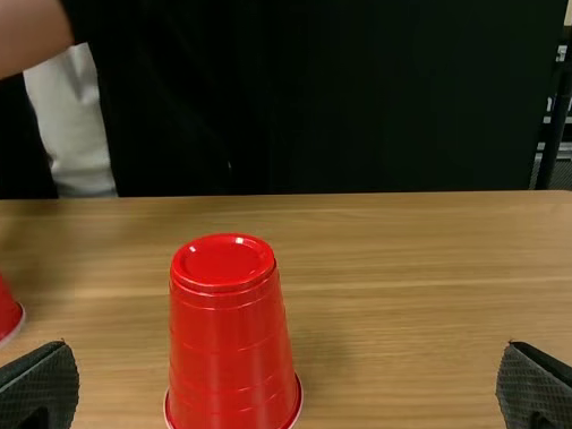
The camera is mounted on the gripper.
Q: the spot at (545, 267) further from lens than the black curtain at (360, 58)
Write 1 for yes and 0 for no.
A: 0
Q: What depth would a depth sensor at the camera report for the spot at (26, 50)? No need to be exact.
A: The scene depth at the spot at (26, 50) is 38 cm.
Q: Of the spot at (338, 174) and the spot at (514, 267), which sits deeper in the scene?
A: Comparing how far the spot at (338, 174) and the spot at (514, 267) are from the camera, the farther is the spot at (338, 174).
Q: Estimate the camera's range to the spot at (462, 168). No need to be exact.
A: In this image, the depth of the spot at (462, 168) is roughly 87 cm.
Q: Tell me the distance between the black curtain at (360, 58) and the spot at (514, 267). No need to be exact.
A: In the real scene, the black curtain at (360, 58) and the spot at (514, 267) are separated by 44 cm, point to point.
